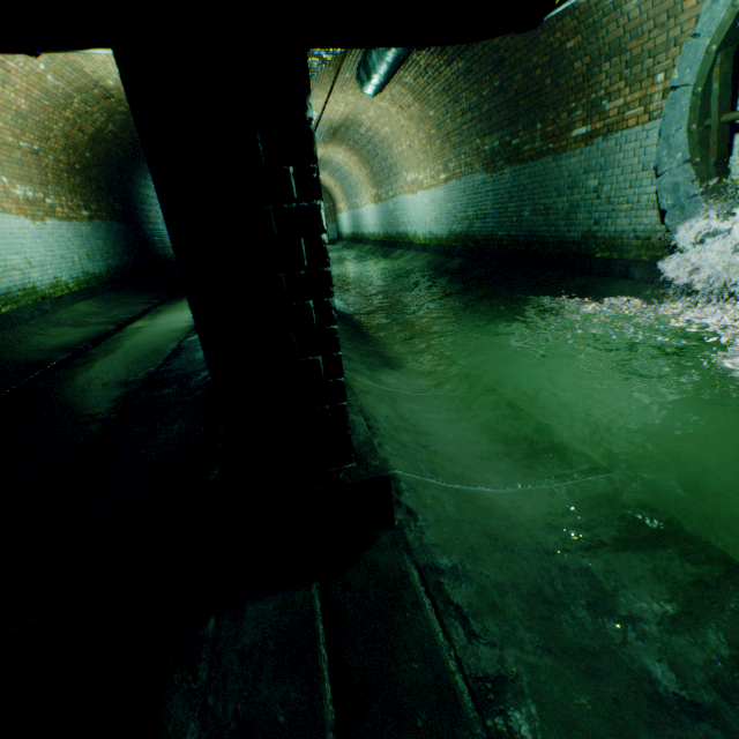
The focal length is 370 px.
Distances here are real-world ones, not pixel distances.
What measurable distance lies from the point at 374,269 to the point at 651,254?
9.09 meters

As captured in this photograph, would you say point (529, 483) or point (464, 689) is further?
point (529, 483)

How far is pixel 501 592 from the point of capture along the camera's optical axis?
48.3 inches

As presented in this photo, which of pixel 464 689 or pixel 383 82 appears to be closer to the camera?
pixel 464 689

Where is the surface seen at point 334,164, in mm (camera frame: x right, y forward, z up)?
(-1859, 19500, 10816)

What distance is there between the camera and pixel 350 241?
79.2 ft

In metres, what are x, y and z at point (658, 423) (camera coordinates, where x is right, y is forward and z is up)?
(2.11, 2.69, -0.39)

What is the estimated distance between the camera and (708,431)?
2545 millimetres

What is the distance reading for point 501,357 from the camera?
13.7ft

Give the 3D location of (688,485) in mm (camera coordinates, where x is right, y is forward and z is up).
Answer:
(1813, 2098, -659)

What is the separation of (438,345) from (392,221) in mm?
11973

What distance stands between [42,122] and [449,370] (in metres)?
9.95

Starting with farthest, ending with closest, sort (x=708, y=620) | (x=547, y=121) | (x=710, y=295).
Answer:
1. (x=547, y=121)
2. (x=710, y=295)
3. (x=708, y=620)

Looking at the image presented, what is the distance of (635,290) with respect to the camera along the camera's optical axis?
4.80 m

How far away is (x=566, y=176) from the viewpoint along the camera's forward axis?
5.98 metres

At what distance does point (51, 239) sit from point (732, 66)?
1158 centimetres

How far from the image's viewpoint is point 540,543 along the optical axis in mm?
1583

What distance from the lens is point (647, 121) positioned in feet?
15.0

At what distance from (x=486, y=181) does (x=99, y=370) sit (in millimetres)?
8173

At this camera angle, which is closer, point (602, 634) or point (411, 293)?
point (602, 634)

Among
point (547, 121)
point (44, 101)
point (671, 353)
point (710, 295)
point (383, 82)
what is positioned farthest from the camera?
point (44, 101)

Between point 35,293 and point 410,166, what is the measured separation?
34.7ft

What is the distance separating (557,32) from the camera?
525cm
